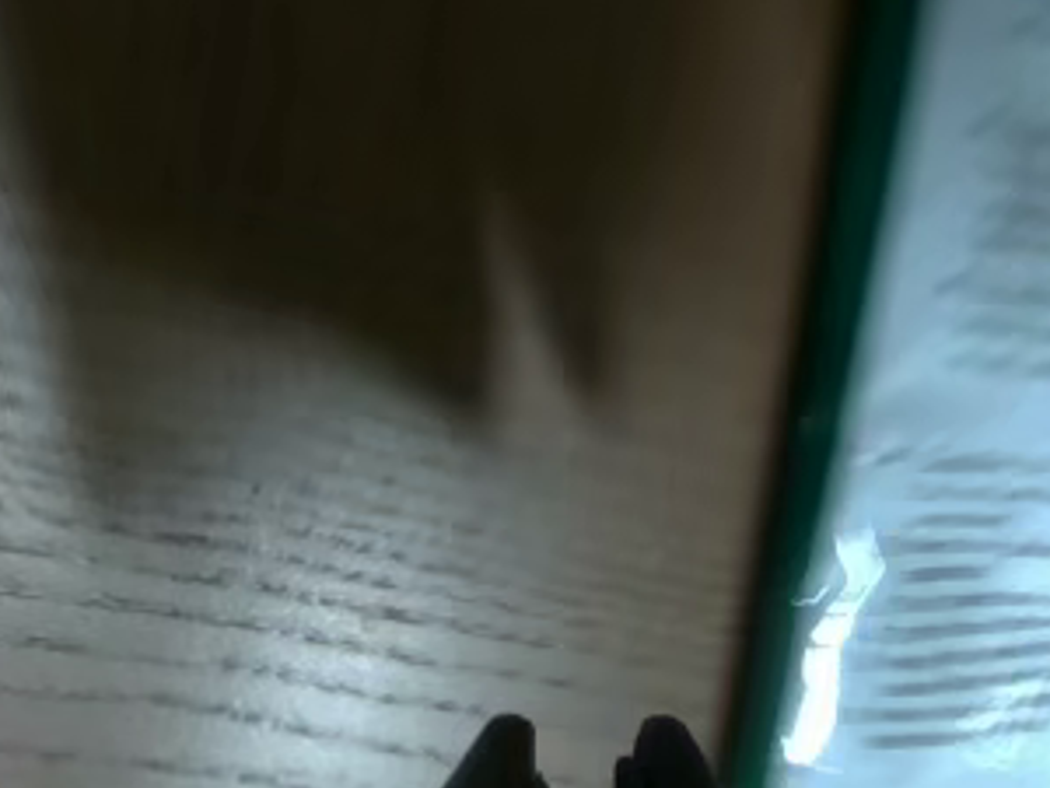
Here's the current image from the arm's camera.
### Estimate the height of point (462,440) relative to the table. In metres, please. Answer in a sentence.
It's 0.000 m up.

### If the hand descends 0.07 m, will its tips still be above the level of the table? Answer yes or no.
No.

